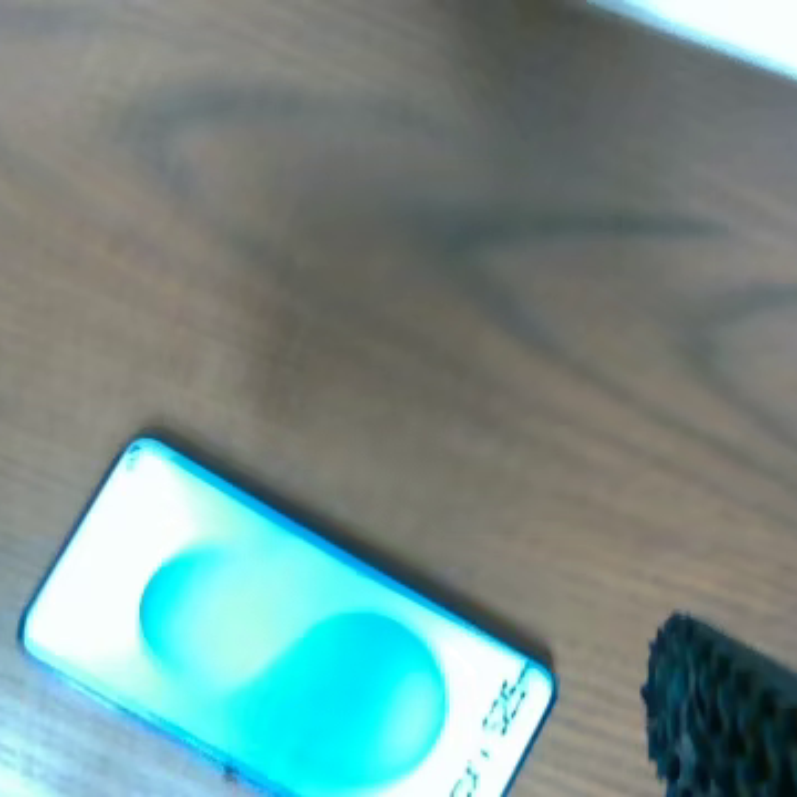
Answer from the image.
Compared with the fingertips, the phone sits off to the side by 3.1cm to the left.
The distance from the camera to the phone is 22.1cm.
